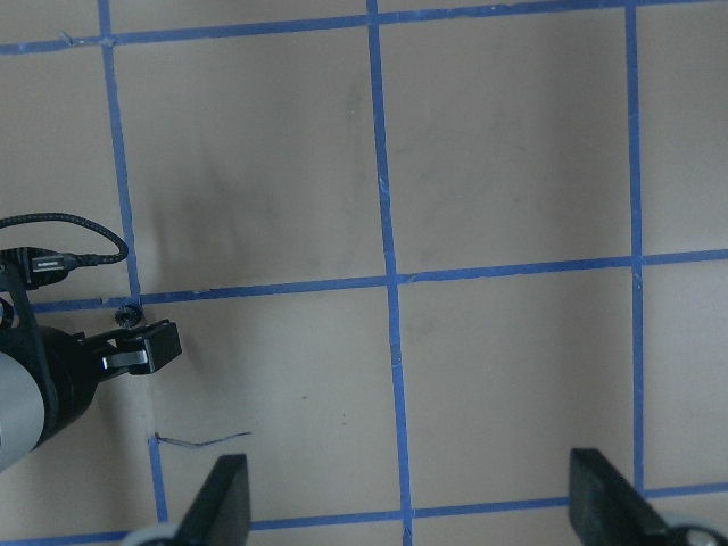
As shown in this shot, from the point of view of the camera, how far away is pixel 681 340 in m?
0.52

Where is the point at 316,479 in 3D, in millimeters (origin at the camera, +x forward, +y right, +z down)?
(535, -50, 209)

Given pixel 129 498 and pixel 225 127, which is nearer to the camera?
pixel 225 127

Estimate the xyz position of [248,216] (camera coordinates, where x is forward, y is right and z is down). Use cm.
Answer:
(50.3, -11.2, -5.4)

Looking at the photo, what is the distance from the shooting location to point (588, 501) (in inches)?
5.21

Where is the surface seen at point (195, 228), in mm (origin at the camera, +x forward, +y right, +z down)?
(503, -163, -43)

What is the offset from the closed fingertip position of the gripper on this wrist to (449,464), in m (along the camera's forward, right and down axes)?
(0.374, 0.073, 0.136)

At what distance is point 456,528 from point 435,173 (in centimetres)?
36.0

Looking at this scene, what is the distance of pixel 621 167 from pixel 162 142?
0.43m

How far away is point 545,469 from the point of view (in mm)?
537

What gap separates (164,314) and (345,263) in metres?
0.18

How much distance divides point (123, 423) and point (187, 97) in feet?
1.06

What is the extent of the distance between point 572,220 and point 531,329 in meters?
0.11

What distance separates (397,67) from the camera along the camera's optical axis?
0.49 m

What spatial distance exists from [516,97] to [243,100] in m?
0.25

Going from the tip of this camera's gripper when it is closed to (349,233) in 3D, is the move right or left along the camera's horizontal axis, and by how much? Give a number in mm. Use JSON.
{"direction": "left", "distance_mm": 28}

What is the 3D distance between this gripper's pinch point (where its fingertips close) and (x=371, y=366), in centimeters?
36.4

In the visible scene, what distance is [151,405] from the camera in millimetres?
523

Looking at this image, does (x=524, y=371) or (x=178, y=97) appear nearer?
(x=178, y=97)

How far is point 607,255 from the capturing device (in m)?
0.51

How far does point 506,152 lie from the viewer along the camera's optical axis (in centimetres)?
50.0

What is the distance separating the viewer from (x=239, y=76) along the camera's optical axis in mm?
488

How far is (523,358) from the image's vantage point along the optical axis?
523mm

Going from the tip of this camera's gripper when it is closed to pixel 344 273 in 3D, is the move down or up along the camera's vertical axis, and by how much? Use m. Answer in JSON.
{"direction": "up", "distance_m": 0.057}
